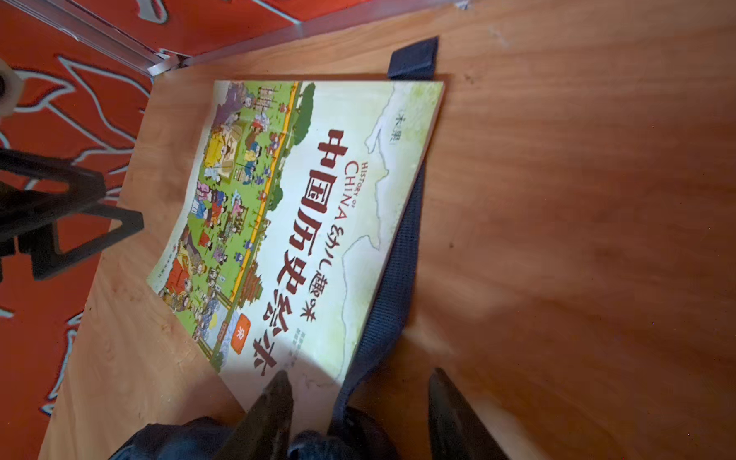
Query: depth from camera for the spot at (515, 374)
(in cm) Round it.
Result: ~10 cm
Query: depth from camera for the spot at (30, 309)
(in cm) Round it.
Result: ~41 cm
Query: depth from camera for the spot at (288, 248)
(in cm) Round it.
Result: ~17 cm
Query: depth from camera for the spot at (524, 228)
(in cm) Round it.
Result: ~10 cm
